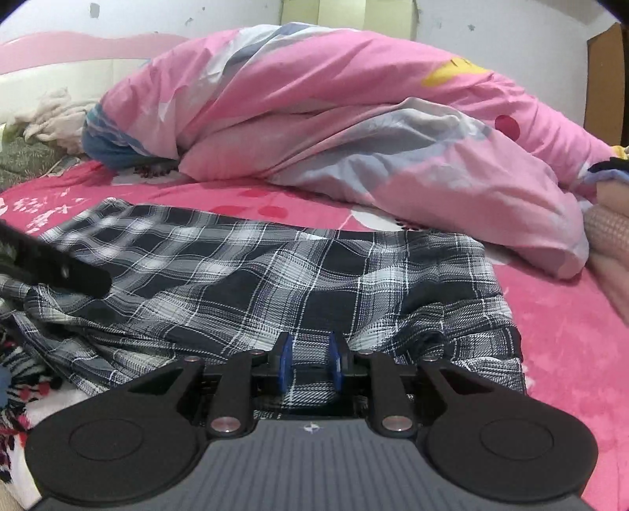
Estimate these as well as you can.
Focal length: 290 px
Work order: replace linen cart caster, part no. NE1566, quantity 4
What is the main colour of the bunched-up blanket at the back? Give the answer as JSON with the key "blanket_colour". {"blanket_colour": "pink"}
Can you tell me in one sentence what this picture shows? A black robotic gripper points at a dark plaid cloth spread on a bed, with a bunched-up blanket and other fabrics behind it.
Is the bed @ 558,334 nearer than 400 millimetres to the camera or not? (Y/N) Y.
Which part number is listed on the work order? NE1566
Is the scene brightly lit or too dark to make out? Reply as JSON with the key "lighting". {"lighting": "brightly lit"}
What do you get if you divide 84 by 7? 12
